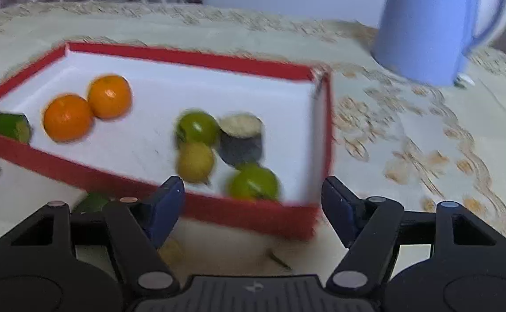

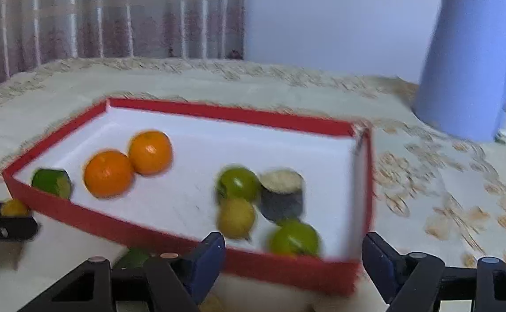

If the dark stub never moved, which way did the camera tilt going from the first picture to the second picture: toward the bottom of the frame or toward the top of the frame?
toward the top of the frame
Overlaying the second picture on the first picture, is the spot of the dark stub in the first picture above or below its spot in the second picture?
above
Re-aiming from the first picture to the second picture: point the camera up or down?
up
